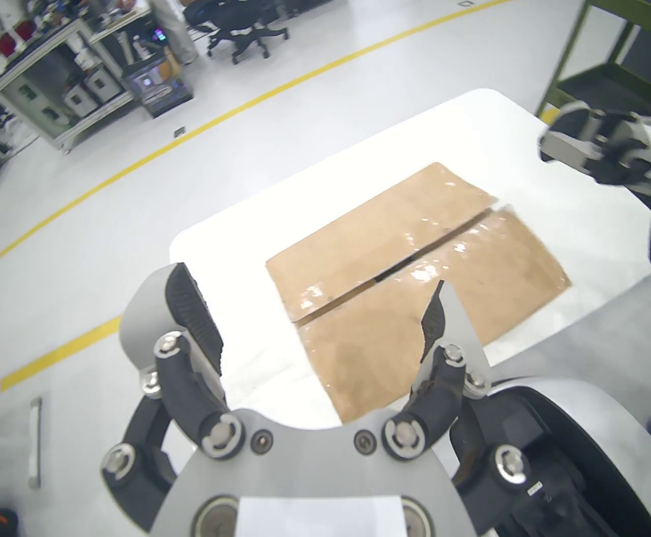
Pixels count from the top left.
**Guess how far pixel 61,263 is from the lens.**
1680 mm.

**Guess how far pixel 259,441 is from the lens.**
60 mm.

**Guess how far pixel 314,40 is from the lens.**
2173 mm.

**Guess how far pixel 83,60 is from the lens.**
2098 mm.

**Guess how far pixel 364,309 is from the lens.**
301 mm.

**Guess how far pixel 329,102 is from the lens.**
1717 mm.

